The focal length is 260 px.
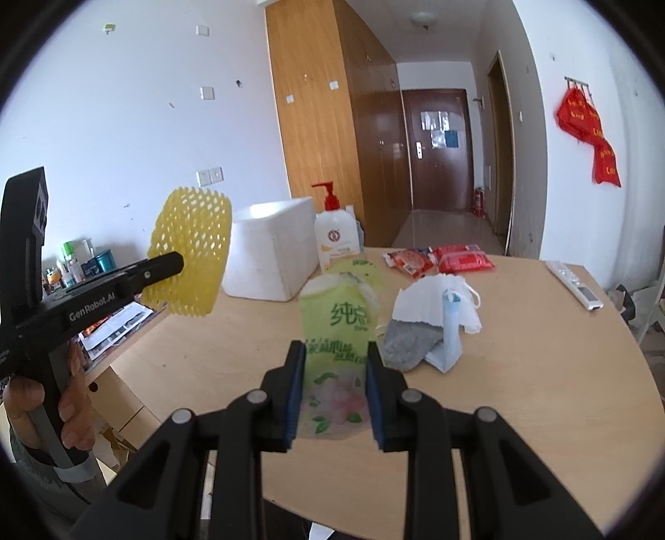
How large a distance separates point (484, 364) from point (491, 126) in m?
3.19

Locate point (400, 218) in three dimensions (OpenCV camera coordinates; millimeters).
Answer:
(819, -786, 2968)

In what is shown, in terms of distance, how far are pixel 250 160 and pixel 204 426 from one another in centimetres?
169.3

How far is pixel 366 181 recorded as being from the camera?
1.75m

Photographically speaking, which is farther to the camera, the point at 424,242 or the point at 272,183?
the point at 424,242

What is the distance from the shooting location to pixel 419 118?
3127 mm

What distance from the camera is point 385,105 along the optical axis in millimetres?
2212

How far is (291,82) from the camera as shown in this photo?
141.3 centimetres

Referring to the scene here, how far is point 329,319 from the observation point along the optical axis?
0.330 feet

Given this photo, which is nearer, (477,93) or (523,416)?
(523,416)

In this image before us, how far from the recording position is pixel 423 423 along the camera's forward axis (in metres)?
0.06

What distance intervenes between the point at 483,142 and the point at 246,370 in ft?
13.26

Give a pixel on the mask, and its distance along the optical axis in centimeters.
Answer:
(432, 299), 35.0 centimeters

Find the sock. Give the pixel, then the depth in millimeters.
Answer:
(407,347), 290 millimeters

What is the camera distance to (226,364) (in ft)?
1.09

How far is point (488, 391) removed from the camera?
0.751ft

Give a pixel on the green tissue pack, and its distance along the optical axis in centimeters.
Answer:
(339, 332), 9.8 centimeters

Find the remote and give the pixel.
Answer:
(576,285)

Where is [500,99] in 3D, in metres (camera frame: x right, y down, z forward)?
(1.790, -1.976, 1.735)

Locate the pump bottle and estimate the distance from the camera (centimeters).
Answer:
(336, 237), 44.9 centimeters

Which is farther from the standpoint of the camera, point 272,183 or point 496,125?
point 496,125

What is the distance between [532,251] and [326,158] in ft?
5.27

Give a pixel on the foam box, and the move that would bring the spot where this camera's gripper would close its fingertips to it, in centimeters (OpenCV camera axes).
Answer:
(270,254), offset (-10.7, -8.6, 29.1)
